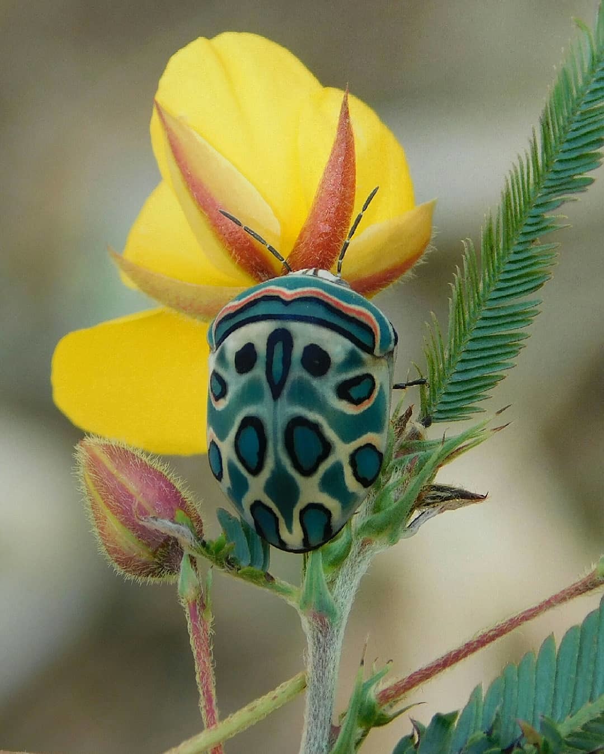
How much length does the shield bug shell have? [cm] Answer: 1.6 cm.
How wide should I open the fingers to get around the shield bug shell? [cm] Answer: 1.0 cm.
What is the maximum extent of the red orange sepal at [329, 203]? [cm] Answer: 1.2 cm.
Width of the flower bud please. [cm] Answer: 0.6 cm.
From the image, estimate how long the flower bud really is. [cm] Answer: 1.0 cm.
